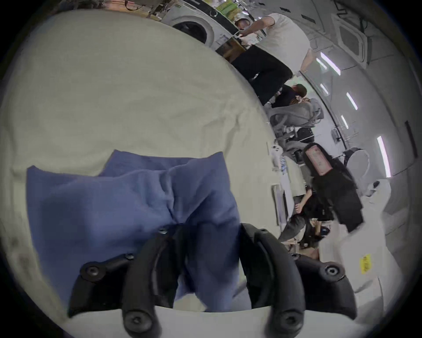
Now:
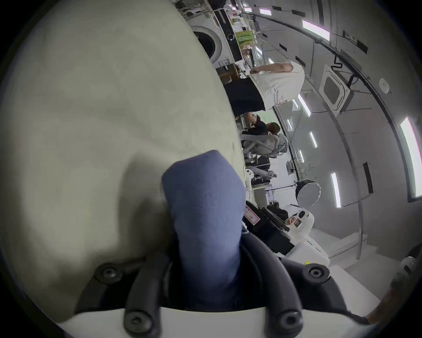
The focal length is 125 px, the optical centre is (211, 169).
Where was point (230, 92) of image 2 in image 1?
[242, 67]
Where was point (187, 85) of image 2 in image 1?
[118, 86]
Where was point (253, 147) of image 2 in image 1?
[287, 119]
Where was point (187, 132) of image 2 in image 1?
[106, 132]
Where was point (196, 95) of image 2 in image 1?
[136, 88]
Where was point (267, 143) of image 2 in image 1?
[302, 112]
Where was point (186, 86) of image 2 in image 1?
[117, 88]
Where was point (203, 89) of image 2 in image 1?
[159, 75]
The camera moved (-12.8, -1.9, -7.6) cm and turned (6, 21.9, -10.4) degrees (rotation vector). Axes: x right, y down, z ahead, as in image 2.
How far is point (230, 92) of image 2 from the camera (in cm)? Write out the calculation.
Same point in image 1: (242, 67)
Lens distortion: too large to triangulate
Depth ≈ 104.6 cm
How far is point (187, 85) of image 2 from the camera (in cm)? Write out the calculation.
Same point in image 1: (118, 86)
Lens distortion: too large to triangulate
Depth ≈ 16.4 cm
